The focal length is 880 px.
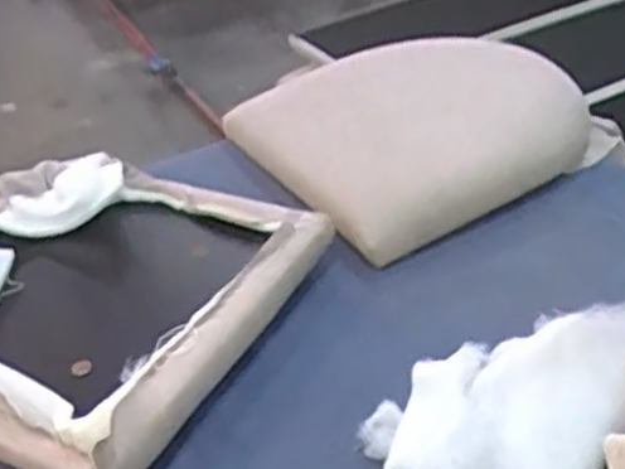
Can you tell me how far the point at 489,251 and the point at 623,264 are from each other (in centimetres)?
18.8

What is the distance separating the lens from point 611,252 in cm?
115.8

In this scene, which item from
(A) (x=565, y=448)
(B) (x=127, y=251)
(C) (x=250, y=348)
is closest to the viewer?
(A) (x=565, y=448)

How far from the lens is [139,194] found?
1129 mm

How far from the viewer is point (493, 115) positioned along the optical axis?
124.4 cm

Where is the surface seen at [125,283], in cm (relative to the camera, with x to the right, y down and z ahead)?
(-23.0, 6.0, 107.4)

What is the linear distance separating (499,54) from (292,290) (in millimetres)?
536

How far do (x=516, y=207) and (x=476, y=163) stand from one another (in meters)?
0.09

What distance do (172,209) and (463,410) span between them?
491 mm

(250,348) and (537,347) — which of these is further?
(250,348)

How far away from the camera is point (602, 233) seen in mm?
1154

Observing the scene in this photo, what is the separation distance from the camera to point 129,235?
1.10 meters

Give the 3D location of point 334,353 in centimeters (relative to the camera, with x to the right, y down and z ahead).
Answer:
(2.5, 13.5, 99.3)

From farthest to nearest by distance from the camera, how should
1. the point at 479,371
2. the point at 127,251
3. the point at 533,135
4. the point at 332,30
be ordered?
the point at 332,30, the point at 533,135, the point at 127,251, the point at 479,371

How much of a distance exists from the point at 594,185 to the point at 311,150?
375 mm

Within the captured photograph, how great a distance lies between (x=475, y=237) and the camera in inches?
44.42

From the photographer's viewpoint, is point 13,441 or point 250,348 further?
point 250,348

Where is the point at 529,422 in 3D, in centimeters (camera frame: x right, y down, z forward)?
(18.7, 16.3, 76.2)

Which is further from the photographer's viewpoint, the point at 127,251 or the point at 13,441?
the point at 127,251

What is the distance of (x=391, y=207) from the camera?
113.5 centimetres

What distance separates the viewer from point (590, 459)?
0.76 metres

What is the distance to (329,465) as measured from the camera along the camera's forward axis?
85.0 cm

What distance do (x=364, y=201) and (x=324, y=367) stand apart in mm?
255
